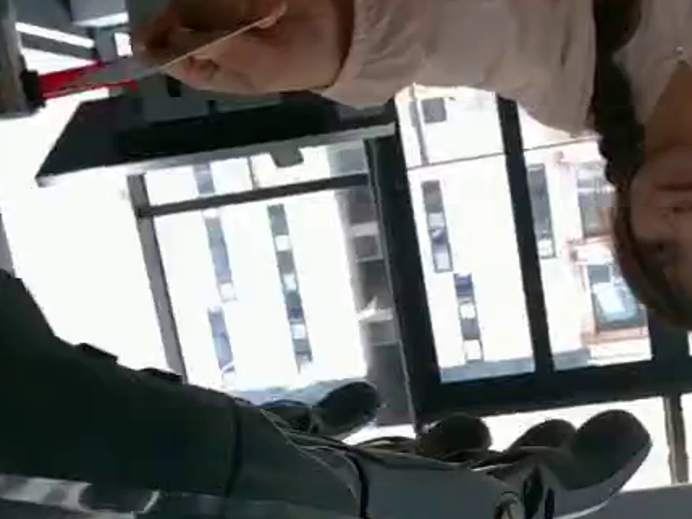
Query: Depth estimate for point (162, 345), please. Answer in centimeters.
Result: 382 centimetres
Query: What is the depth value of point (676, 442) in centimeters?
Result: 358 centimetres
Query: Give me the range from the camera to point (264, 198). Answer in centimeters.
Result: 381 centimetres
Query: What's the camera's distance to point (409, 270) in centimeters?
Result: 363 centimetres
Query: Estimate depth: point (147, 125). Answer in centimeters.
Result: 108 centimetres
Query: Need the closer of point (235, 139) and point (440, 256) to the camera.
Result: point (235, 139)
